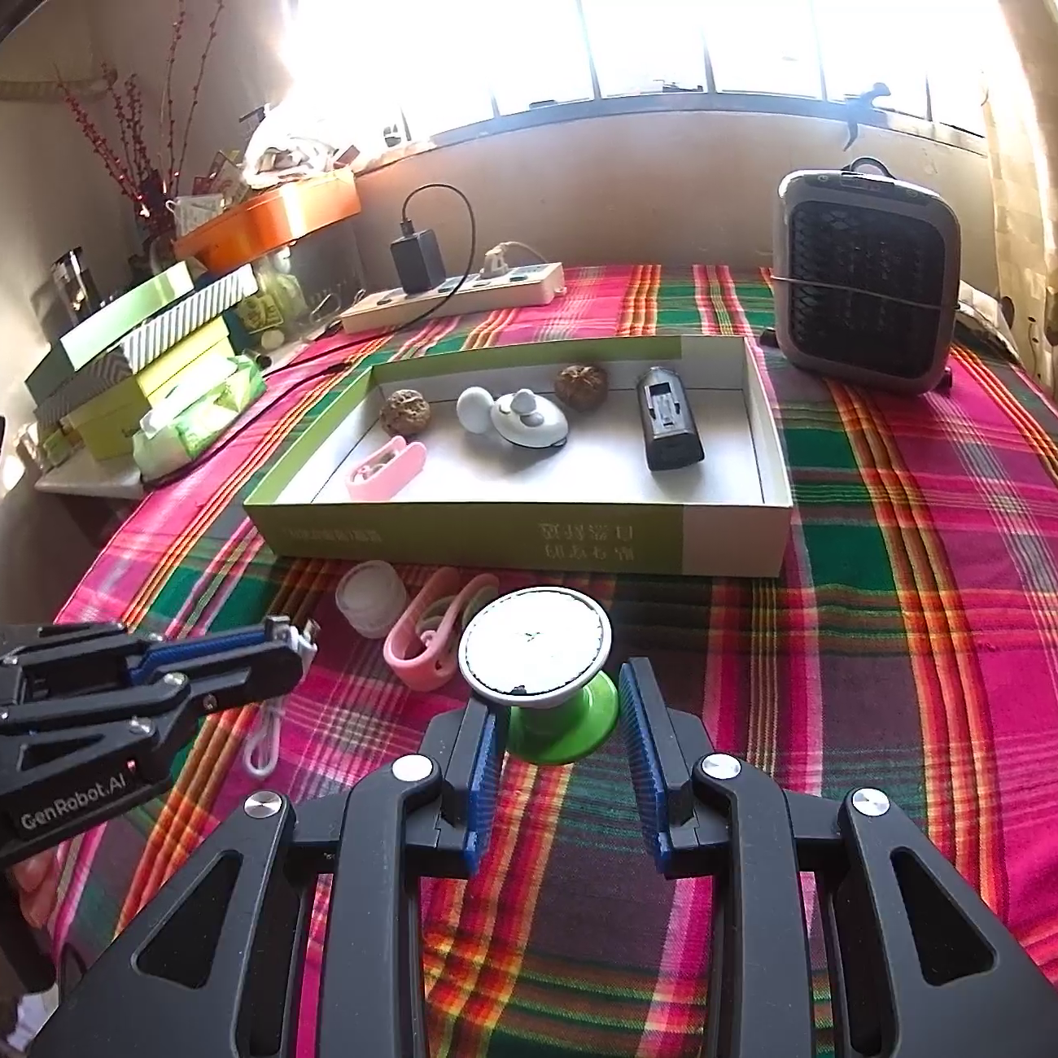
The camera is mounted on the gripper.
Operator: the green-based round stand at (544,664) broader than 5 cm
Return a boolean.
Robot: false
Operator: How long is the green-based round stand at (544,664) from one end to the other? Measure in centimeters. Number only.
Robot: 4.2
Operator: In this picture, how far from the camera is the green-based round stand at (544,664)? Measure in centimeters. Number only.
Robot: 10.2
